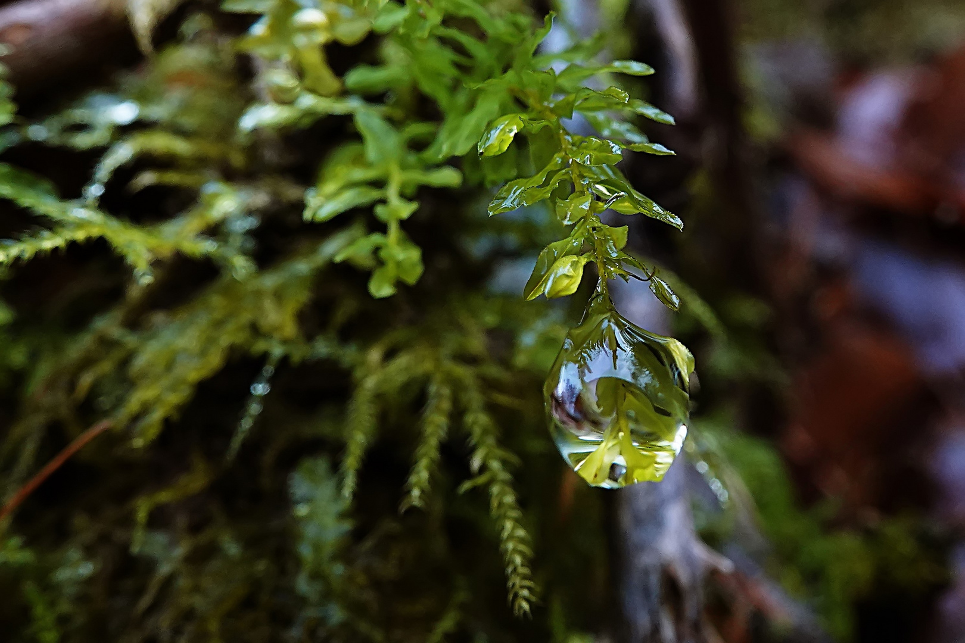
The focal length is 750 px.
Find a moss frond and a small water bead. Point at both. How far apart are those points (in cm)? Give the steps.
Moss frond: pixel (499, 492), depth ≈ 2.9 cm
Small water bead: pixel (618, 399), depth ≈ 2.3 cm
Gap in the image plane ≈ 0.5 cm
Depth gap = 2.9 - 2.3 = 0.6 cm
Distance = sqrt(gap in the image plane^2 + depth gap^2) = sqrt(0.5^2 + 0.6^2) = 0.8 cm
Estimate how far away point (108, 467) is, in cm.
3.7
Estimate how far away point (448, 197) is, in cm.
4.2
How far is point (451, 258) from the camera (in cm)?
4.2
